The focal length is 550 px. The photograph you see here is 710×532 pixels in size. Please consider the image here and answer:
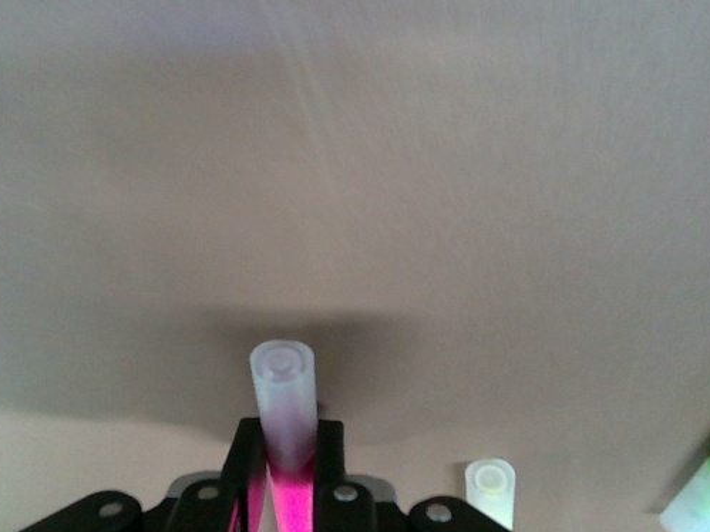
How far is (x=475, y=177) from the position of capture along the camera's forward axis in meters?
0.118

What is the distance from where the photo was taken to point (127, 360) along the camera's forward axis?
5.78 inches

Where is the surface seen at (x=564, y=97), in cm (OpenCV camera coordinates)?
(4.0, -3.3, 10.9)

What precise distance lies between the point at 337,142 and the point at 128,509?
8.6 centimetres

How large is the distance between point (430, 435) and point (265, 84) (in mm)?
119

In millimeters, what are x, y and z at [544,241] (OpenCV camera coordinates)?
(43, -6, 130)

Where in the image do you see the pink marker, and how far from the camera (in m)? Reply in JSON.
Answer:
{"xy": [286, 397], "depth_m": 0.132}

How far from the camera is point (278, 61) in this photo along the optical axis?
10.1 cm

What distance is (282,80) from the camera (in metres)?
0.103

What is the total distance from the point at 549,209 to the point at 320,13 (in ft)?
0.213

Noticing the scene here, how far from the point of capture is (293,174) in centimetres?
11.5

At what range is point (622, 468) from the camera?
0.189m

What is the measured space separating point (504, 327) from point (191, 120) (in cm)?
9.3

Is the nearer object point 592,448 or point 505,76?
point 505,76

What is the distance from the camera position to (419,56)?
0.102 m

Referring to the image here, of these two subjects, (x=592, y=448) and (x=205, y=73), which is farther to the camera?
(x=592, y=448)

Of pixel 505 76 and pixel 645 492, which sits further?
pixel 645 492

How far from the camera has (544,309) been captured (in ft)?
0.469
